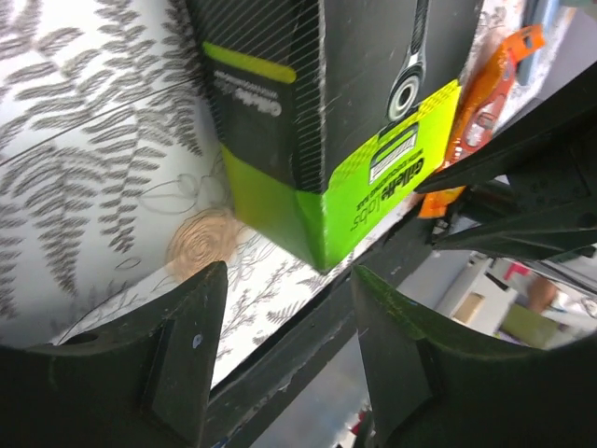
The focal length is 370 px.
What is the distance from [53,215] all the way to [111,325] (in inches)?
1.87

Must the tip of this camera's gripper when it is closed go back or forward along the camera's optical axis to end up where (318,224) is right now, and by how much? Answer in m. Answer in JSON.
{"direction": "back", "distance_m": 0.021}

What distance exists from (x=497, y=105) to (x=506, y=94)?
0.020 meters

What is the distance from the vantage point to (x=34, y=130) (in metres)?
0.096

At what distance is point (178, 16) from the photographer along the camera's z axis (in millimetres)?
110

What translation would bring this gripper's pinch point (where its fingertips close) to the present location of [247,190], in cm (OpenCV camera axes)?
(-1.6, -3.2, -0.5)

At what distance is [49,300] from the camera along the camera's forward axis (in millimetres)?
121

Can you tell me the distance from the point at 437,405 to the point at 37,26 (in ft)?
0.392

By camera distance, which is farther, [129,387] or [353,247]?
[353,247]

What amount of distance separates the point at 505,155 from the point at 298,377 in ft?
0.843

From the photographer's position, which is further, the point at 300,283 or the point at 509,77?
the point at 509,77

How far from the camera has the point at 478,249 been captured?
25.1 cm

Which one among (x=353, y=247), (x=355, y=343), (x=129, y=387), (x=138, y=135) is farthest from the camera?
(x=355, y=343)

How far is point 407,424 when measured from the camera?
7.9 centimetres

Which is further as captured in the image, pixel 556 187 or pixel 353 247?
pixel 556 187

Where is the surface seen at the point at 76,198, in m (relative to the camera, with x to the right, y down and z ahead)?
(-0.066, -0.009, 0.113)

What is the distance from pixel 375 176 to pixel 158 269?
0.314ft

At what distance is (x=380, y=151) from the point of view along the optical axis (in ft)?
0.440

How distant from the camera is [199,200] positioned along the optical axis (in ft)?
0.494

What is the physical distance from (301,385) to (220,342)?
184 millimetres

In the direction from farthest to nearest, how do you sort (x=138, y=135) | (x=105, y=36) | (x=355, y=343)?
(x=355, y=343) > (x=138, y=135) > (x=105, y=36)

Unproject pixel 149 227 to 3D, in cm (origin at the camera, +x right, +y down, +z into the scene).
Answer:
(-5.4, 0.0, 13.8)

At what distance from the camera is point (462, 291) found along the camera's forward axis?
84.4 centimetres

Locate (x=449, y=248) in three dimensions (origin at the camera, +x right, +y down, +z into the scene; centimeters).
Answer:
(10.3, 1.4, 23.7)

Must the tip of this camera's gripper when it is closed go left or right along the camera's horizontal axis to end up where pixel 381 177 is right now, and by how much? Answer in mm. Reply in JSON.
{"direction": "right", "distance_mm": 38}

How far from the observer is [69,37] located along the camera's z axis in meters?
0.092

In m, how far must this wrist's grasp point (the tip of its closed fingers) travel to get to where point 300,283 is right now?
0.110
